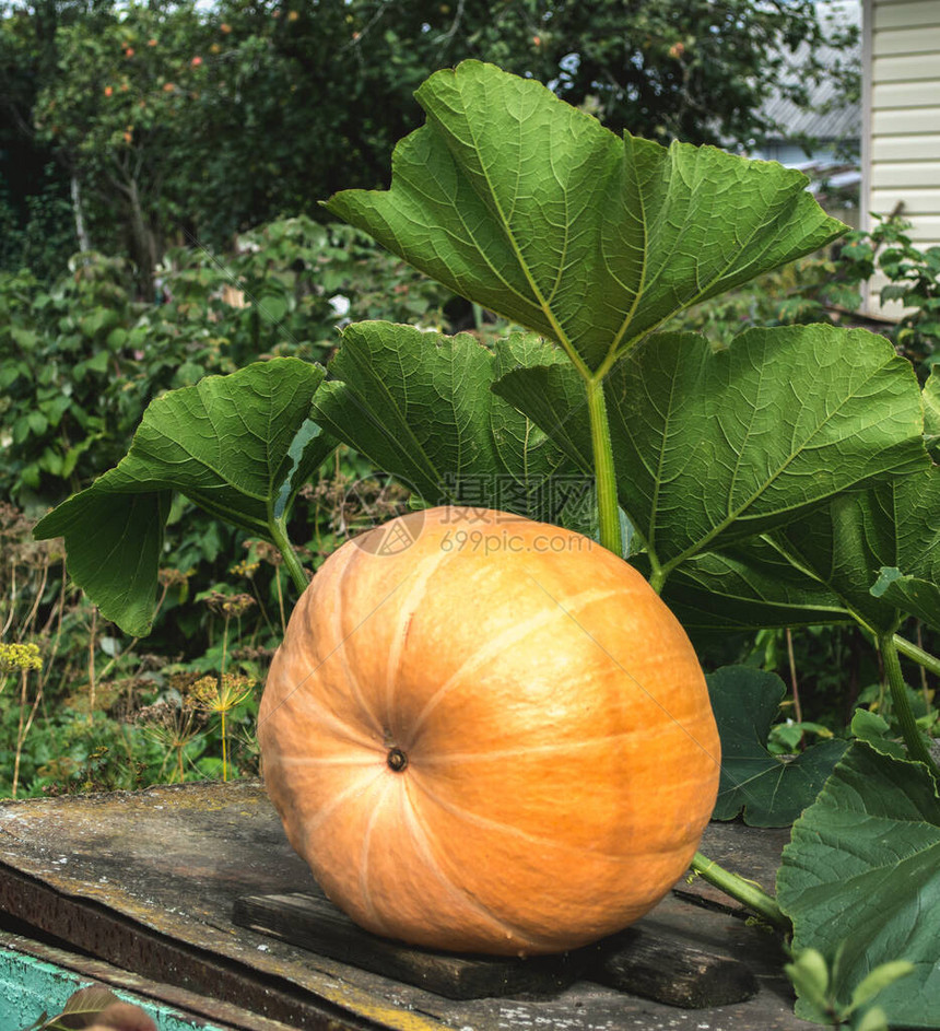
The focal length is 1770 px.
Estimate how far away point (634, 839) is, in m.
1.115
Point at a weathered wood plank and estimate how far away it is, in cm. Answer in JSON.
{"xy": [504, 975], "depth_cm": 112.6}
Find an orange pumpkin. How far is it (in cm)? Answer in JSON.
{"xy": [488, 734], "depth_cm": 109.8}
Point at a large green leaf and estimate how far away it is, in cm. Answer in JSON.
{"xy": [576, 214], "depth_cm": 117.2}
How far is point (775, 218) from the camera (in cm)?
116.3
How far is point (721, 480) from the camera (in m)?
1.228
